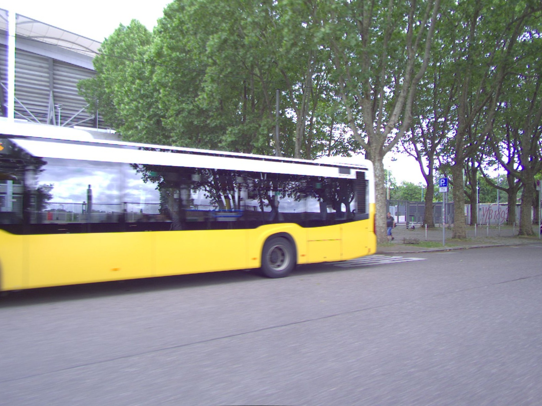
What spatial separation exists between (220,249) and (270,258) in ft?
4.68

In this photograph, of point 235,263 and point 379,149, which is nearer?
point 235,263

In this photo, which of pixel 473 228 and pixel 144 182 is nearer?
pixel 144 182

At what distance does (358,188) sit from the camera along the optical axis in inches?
384

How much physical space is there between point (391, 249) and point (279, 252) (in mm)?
7709

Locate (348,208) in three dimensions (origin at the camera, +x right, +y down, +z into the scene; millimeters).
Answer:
(2170, 150, 9428)

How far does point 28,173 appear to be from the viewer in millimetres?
7302

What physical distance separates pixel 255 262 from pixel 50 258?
159 inches

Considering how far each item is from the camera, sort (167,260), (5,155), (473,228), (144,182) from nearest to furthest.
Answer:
(5,155)
(167,260)
(144,182)
(473,228)

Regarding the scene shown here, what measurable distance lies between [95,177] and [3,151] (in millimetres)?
2771

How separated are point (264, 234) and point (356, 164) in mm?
3621

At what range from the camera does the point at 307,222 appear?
8486mm

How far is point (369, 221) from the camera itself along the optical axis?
31.7 feet

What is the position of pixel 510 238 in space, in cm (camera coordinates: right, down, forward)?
(1437, 203, 2061)

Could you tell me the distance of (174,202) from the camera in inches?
299

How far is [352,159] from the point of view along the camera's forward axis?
9.51 metres

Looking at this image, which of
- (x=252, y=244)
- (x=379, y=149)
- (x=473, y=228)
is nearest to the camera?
(x=252, y=244)

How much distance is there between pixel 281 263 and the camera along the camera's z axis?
806 centimetres

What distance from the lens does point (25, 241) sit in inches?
212

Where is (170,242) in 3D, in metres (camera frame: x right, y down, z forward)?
(-2.03, 0.77, 6.66)

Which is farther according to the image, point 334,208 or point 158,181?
point 334,208

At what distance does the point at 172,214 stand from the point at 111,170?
1989 mm

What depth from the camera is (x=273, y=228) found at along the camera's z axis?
26.0 ft
